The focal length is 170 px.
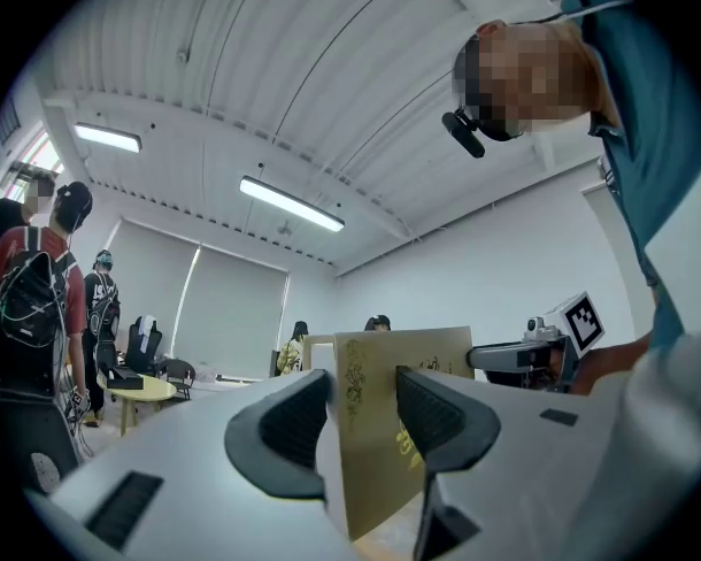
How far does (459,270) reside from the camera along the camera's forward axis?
175.8 cm

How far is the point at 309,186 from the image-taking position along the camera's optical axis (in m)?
1.606

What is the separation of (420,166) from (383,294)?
1817 millimetres

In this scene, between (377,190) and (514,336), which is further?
(377,190)

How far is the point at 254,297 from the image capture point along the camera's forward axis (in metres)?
2.860

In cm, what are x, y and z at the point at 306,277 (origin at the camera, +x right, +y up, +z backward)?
(-89.0, 5.8, -342.7)

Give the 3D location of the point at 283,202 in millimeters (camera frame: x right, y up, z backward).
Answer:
(-671, 771, -1584)

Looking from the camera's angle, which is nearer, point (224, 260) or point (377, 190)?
point (377, 190)

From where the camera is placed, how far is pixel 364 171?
63.29 inches

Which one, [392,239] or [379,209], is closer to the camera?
[379,209]

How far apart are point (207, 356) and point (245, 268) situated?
1.619m

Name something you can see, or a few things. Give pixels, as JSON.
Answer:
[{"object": "gold cover", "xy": [374, 400]}]

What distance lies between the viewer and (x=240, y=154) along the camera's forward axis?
1377 millimetres

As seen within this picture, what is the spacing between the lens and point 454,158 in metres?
1.300

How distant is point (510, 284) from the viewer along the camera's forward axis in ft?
4.175

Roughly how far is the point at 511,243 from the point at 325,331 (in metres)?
3.271

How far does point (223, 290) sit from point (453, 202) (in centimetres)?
363.6

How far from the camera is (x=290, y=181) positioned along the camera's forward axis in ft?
5.579
